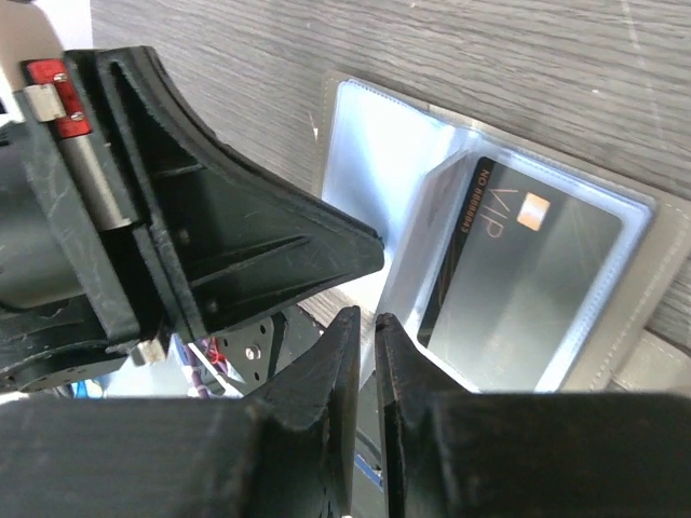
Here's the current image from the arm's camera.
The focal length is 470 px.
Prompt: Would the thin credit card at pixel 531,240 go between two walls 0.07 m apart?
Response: Yes.

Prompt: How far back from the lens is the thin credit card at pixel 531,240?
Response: 0.166 m.

